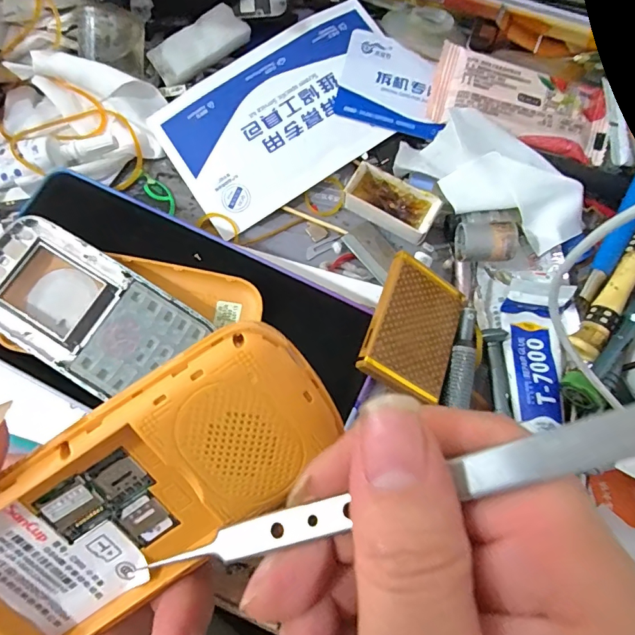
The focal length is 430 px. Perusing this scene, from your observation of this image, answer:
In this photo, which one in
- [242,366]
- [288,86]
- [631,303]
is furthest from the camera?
[288,86]

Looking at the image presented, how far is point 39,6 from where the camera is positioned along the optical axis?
9.28 inches

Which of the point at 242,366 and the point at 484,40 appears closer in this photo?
the point at 242,366

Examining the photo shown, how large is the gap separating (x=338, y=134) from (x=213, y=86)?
0.244 feet

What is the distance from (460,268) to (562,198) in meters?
0.061

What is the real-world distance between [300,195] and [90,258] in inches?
4.32

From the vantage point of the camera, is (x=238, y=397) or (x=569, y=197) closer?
(x=238, y=397)

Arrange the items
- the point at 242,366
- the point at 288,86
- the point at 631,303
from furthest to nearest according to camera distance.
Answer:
1. the point at 288,86
2. the point at 631,303
3. the point at 242,366

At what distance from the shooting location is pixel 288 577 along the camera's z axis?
105mm

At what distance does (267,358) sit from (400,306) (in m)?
0.099

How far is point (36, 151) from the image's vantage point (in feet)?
0.733

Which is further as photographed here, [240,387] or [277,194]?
[277,194]

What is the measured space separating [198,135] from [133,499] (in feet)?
0.626

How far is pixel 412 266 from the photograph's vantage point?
7.93 inches

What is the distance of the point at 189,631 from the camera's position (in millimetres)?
114

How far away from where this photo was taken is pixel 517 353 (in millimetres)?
210

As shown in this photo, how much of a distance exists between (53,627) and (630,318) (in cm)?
25.1

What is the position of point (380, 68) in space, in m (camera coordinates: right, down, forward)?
(0.035, -0.139, 0.240)

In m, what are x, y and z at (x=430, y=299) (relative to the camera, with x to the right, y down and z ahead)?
(0.053, -0.009, 0.202)

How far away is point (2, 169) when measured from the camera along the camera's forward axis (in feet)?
0.738

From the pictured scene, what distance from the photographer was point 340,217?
0.781ft

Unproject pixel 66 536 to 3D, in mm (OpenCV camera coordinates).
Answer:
(-68, 60, 117)

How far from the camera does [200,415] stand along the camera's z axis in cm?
10.7
